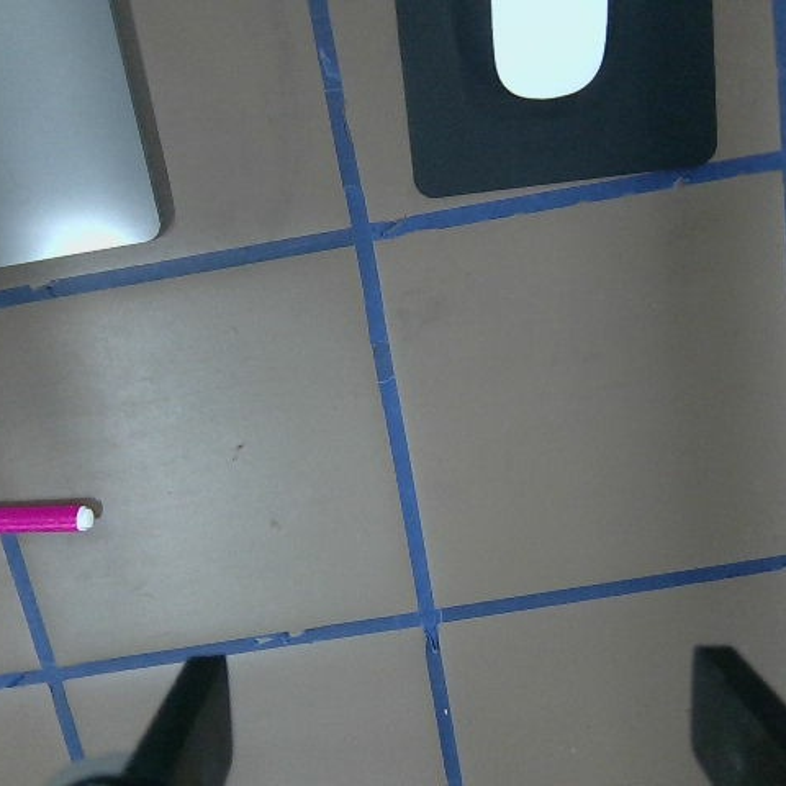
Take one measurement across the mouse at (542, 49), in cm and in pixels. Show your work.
True span ≈ 5.6 cm
Opposite edges: (493, 49), (605, 49)
Span in pixels = 605 - 493 = 112 px
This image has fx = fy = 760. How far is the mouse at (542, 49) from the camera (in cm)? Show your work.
Distance = focal length * true span / span in pixels = 760 * 5.6 / 112 = 38.0 cm
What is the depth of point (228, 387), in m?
0.445
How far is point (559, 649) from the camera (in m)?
0.485
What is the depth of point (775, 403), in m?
0.447
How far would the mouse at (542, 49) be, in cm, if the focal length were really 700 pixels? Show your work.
Distance = focal length * true span / span in pixels = 700 * 5.6 / 112 = 35.0 cm
